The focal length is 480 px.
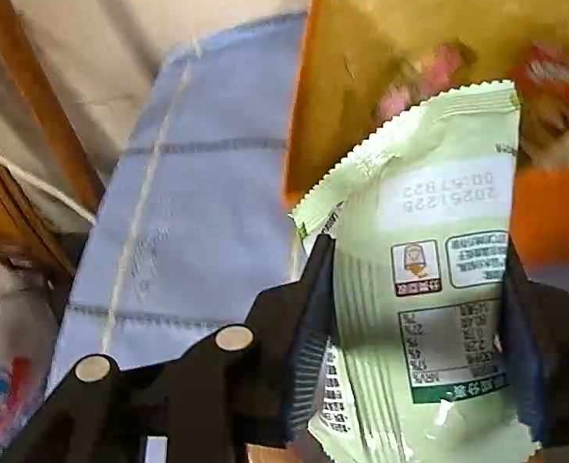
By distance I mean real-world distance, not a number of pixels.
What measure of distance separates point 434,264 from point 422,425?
1.57 inches

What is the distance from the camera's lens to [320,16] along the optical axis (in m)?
0.340

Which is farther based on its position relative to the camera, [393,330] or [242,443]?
[393,330]

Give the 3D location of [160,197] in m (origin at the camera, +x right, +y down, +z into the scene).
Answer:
(-0.120, -0.028, 0.450)

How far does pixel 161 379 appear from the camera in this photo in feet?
0.283

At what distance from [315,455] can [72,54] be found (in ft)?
1.821

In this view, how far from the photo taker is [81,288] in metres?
0.432

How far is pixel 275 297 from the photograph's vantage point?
0.100m

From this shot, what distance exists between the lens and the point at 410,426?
107 millimetres

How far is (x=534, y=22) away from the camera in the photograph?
345mm

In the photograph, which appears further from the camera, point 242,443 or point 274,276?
point 274,276

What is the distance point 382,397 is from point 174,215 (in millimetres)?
351

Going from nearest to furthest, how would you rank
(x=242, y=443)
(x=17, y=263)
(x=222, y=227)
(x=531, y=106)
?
(x=242, y=443), (x=531, y=106), (x=222, y=227), (x=17, y=263)

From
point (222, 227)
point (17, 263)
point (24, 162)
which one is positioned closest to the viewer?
point (222, 227)

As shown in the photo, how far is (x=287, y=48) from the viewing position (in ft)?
1.601

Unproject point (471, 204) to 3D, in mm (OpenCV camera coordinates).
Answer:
(41, -5, 100)

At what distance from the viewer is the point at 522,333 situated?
8.1 centimetres

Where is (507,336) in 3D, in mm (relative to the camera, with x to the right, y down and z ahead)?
(45, 24, 93)

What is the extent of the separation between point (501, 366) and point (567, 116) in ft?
0.977

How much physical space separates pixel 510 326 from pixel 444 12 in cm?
34.6

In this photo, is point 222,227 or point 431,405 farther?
point 222,227

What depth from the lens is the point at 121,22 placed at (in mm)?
516
